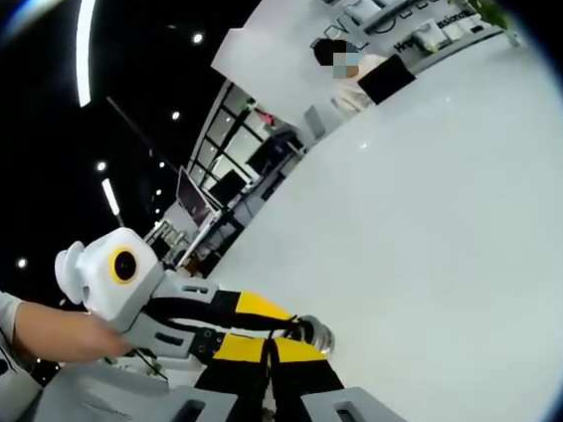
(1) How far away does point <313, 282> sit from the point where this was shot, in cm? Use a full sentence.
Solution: The depth of point <313, 282> is 21.2 centimeters.
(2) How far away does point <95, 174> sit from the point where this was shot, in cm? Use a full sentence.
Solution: The depth of point <95, 174> is 200.3 centimeters.
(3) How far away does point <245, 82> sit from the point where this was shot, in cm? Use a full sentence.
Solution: The depth of point <245, 82> is 232.5 centimeters.
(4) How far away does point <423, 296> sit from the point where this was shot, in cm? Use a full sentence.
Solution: The depth of point <423, 296> is 10.4 centimeters.
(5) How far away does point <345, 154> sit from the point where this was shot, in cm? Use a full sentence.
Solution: The depth of point <345, 154> is 52.0 centimeters.
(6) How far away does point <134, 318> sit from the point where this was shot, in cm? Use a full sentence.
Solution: The depth of point <134, 318> is 12.2 centimeters.
